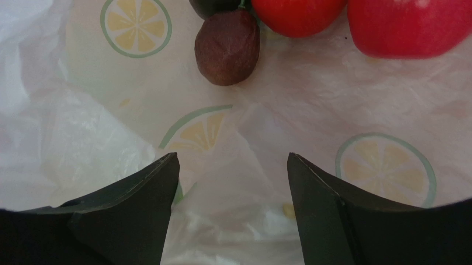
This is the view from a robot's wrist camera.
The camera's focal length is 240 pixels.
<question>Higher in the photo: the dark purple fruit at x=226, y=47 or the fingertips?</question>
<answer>The dark purple fruit at x=226, y=47 is higher in the photo.</answer>
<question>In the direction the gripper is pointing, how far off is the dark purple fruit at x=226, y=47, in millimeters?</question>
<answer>Close to 83 millimeters.</answer>
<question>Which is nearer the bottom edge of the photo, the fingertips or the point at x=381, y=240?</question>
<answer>The point at x=381, y=240 is nearer the bottom of the photo than the fingertips.</answer>
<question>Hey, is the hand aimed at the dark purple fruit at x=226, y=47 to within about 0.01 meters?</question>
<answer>No.</answer>
